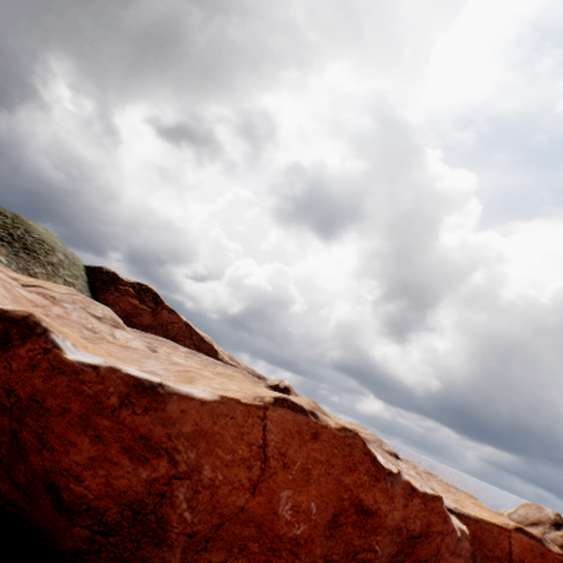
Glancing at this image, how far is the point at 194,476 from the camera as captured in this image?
1342 cm

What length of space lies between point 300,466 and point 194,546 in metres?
4.47

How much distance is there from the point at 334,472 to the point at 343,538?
3779 mm

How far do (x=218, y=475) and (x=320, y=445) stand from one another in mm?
4237

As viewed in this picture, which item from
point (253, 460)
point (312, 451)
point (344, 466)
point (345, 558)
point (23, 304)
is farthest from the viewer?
point (23, 304)

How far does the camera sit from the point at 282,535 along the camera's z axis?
1552 centimetres

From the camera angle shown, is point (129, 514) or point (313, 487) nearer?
point (129, 514)

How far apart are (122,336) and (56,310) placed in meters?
3.84

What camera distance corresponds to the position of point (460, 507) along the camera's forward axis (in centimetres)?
3693

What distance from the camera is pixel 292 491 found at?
1536 cm

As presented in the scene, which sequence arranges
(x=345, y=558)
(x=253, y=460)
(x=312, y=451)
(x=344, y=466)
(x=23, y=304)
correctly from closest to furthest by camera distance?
(x=253, y=460), (x=312, y=451), (x=344, y=466), (x=345, y=558), (x=23, y=304)

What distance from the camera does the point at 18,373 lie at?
1297cm

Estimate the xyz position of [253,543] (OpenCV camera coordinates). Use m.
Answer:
(-1.03, 9.64, 15.18)

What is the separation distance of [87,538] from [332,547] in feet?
32.2

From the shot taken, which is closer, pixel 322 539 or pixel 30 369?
pixel 30 369

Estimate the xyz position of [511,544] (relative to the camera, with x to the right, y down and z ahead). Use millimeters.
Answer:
(18485, 21283, 34048)

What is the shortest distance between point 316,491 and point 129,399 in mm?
8225

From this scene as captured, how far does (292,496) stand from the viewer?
15392 mm

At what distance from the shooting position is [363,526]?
18253 mm

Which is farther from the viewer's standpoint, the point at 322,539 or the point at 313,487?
the point at 322,539

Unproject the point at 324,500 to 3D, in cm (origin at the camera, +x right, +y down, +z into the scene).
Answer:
(167, 861, 1637)

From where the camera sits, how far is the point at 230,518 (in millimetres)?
14443

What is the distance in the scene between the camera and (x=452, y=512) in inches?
1345
